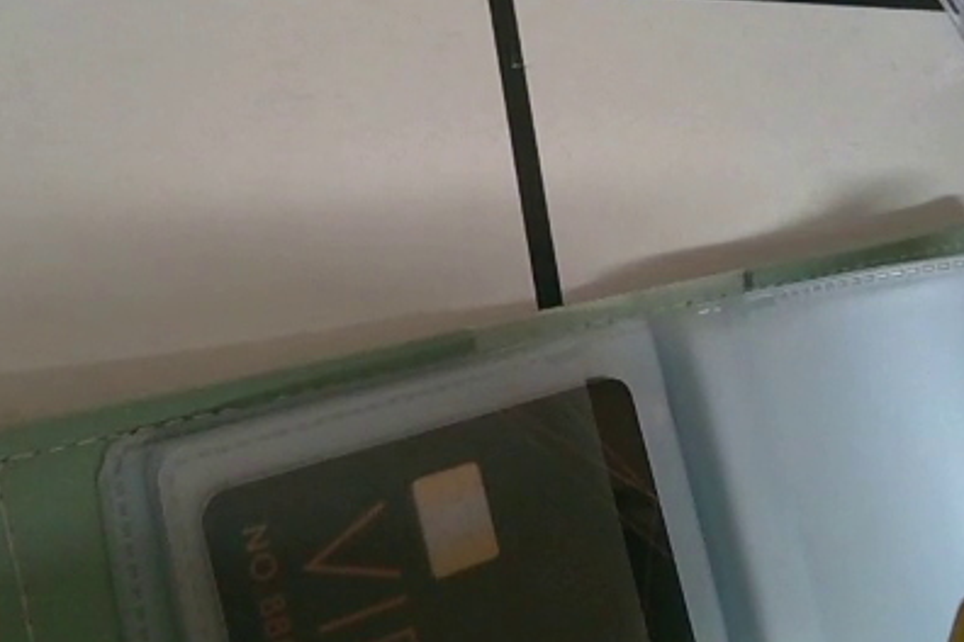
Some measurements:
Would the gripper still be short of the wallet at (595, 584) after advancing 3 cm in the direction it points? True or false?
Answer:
false
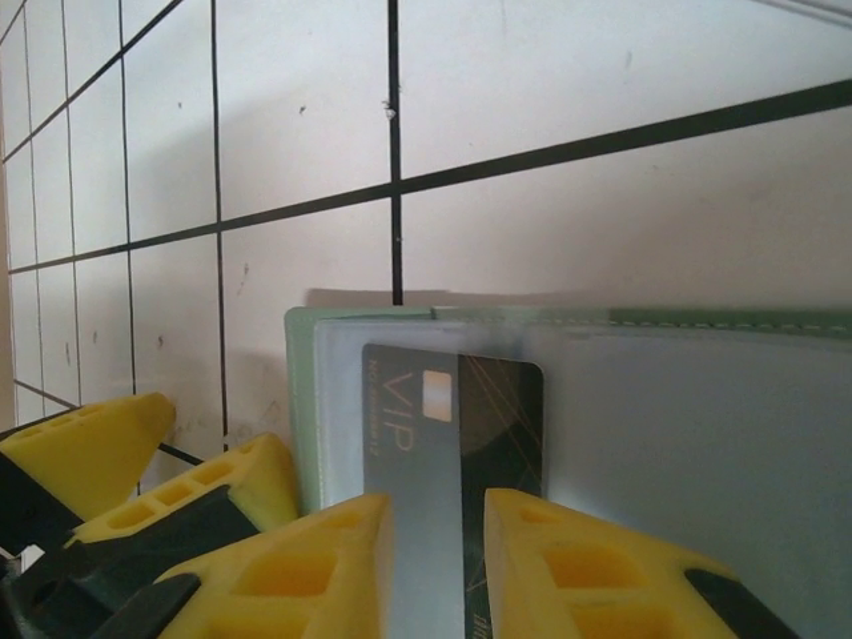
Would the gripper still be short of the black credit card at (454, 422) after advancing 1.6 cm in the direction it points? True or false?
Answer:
true
